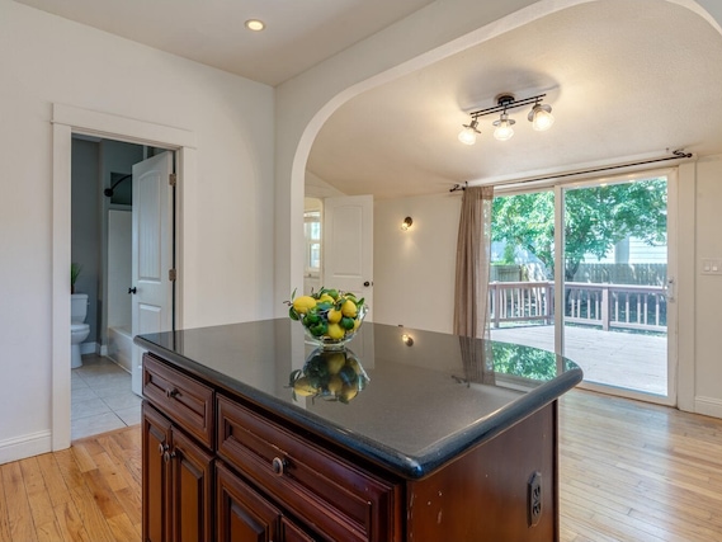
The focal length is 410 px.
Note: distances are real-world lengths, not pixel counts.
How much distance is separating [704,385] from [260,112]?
4109 mm

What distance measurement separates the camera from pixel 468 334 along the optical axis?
450 centimetres

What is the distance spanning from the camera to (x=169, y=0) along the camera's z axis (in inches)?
86.6

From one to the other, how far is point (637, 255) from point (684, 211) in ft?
1.63

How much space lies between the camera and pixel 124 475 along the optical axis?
2.13 meters

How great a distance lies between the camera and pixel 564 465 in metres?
2.41

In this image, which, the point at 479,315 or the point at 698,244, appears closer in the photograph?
the point at 698,244

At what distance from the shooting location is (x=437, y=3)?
7.20 ft

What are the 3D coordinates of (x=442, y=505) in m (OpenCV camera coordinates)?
(0.14, 0.41, 0.72)

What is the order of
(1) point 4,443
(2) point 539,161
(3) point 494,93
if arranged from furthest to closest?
(2) point 539,161, (3) point 494,93, (1) point 4,443

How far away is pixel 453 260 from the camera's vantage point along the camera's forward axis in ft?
15.9

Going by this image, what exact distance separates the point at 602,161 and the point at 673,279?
114 centimetres

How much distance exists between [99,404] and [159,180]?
182 cm

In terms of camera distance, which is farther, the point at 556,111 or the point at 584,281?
the point at 584,281

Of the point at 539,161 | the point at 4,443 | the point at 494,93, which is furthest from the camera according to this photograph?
the point at 539,161

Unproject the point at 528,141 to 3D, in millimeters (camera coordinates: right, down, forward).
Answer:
(1459, -1132, 3625)

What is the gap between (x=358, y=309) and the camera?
51.0 inches

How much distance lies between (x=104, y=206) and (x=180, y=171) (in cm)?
252

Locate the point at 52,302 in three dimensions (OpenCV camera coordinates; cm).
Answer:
(-186, 19, 237)

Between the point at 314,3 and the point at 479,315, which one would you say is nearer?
the point at 314,3

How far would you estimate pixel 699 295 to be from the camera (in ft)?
10.8

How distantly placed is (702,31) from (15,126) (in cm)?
383

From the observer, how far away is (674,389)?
11.2 feet
